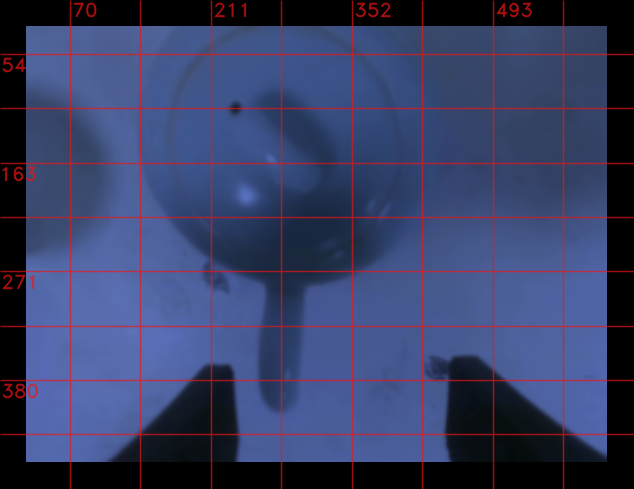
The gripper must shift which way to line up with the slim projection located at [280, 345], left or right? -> The side of the gripper that the slim projection located at [280, 345] is on is the left.
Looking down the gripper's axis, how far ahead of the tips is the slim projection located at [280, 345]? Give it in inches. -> The approach-axis offset between the TCP and the slim projection located at [280, 345] is 2.8 inches.
